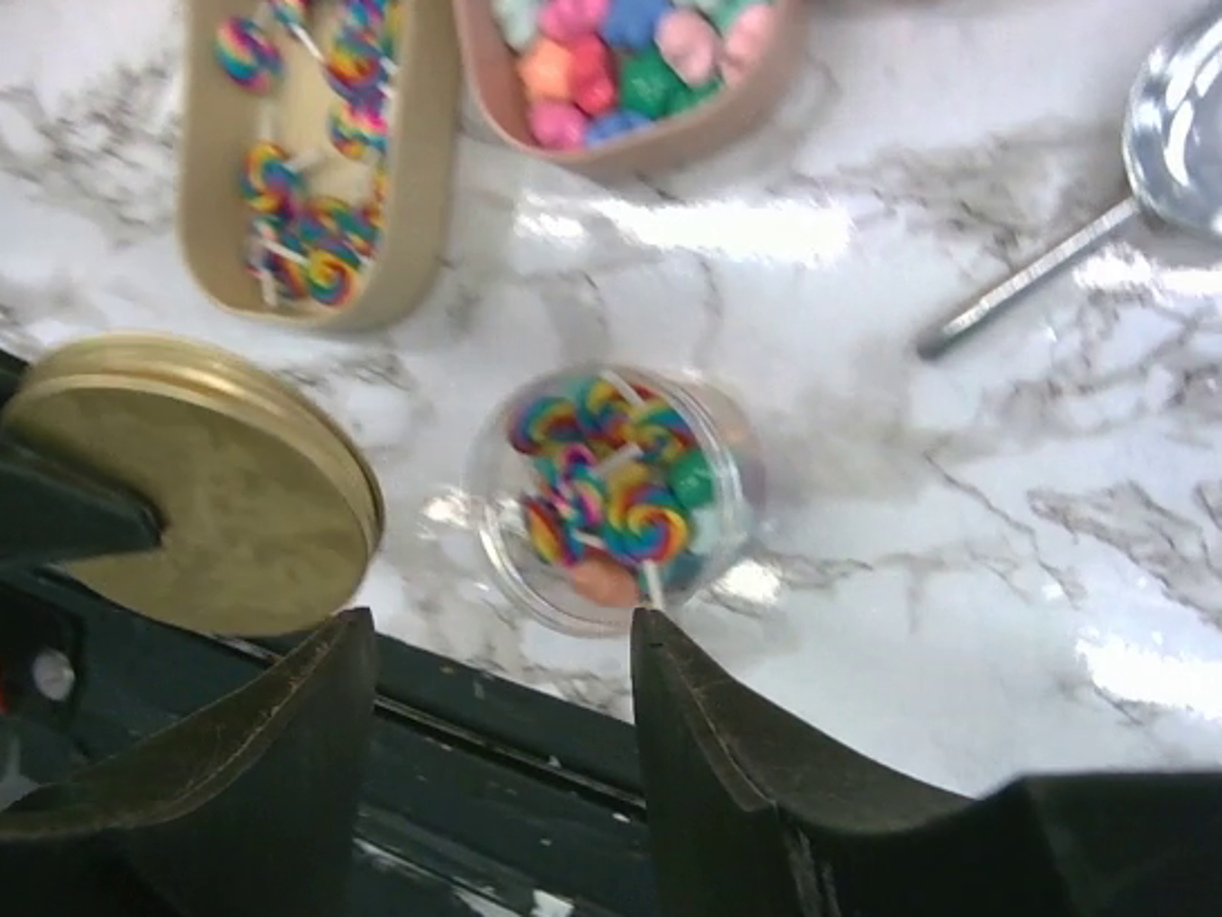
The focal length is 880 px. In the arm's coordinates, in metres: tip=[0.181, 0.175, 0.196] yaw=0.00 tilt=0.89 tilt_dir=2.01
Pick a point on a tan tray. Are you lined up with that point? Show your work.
Tan tray: at (319, 155)
Spot straight below the gripper: (737, 539)
Error right in the picture ≈ -0.170 m
Error up in the picture ≈ 0.147 m
Picture right, in the arm's axes = (cos(yaw), sin(yaw)) = (cos(0.00), sin(0.00)) = (1.000, 0.000)
Picture up, in the arm's axes = (-sin(yaw), cos(yaw)) = (0.000, 1.000)
Move = error right · picture right + error up · picture up = -0.170 · (1.000, 0.000) + 0.147 · (0.000, 1.000) = (-0.170, 0.147) m
Goal = tip + move = (0.181, 0.175) + (-0.170, 0.147) = (0.011, 0.322) m
Length of the move = √((-0.170)² + 0.147²) = 0.225 m
Lined up (within 0.02 m)? 0.225 ≥ 0.02, so no
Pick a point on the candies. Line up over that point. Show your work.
Candies: at (611, 494)
Spot straight below the gripper: (737, 539)
Error right in the picture ≈ -0.033 m
Error up in the picture ≈ 0.016 m
Picture right, in the arm's axes = (cos(yaw), sin(yaw)) = (cos(0.00), sin(0.00)) = (1.000, 0.000)
Picture up, in the arm's axes = (-sin(yaw), cos(yaw)) = (0.000, 1.000)
Move = error right · picture right + error up · picture up = -0.033 · (1.000, 0.000) + 0.016 · (0.000, 1.000) = (-0.033, 0.016) m
Goal = tip + move = (0.181, 0.175) + (-0.033, 0.016) = (0.148, 0.191) m
Length of the move = √((-0.033)² + 0.016²) = 0.037 m
Lined up before the move (within 0.02 m)? 0.037 ≥ 0.02, so no
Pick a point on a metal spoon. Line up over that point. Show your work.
Metal spoon: at (1137, 167)
Spot straight below the gripper: (737, 539)
Error right in the picture ≈ 0.103 m
Error up in the picture ≈ 0.100 m
Picture right, in the arm's axes = (cos(yaw), sin(yaw)) = (cos(0.00), sin(0.00)) = (1.000, 0.000)
Picture up, in the arm's axes = (-sin(yaw), cos(yaw)) = (0.000, 1.000)
Move = error right · picture right + error up · picture up = 0.103 · (1.000, 0.000) + 0.100 · (0.000, 1.000) = (0.103, 0.100) m
Goal = tip + move = (0.181, 0.175) + (0.103, 0.100) = (0.284, 0.275) m
Length of the move = √(0.103² + 0.100²) = 0.144 m
Lined up before the move (within 0.02 m)? 0.144 ≥ 0.02, so no
